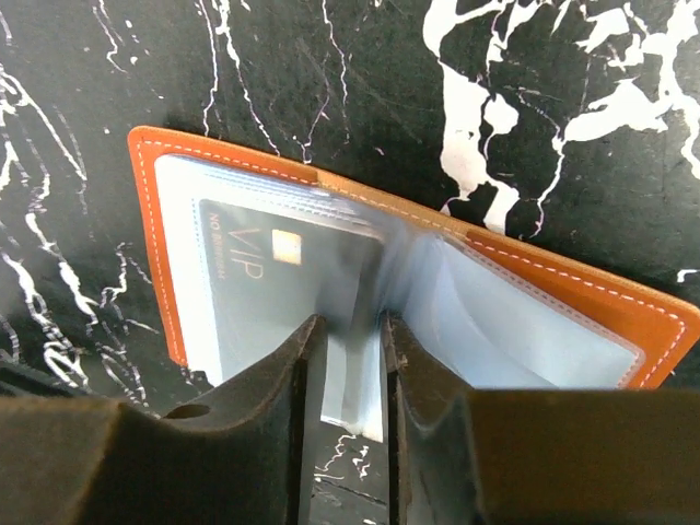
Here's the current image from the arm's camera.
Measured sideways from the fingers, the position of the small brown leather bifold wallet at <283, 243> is 0.019 meters to the left.
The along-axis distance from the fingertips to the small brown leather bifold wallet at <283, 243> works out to 0.013 meters.
